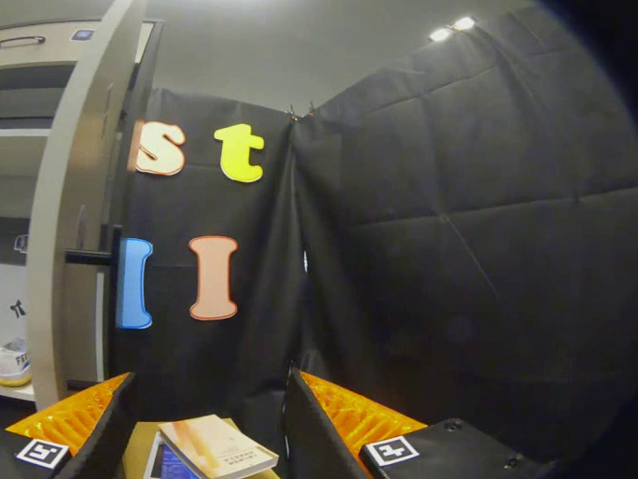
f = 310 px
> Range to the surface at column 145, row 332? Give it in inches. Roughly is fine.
31 inches.
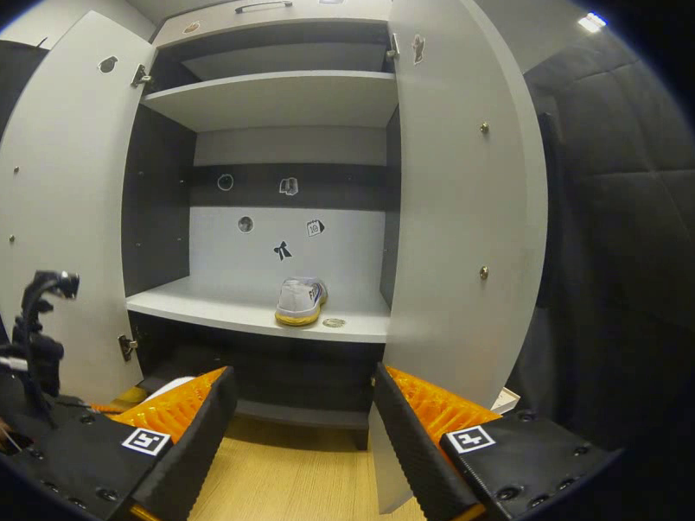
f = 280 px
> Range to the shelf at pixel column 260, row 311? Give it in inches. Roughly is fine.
18 inches.
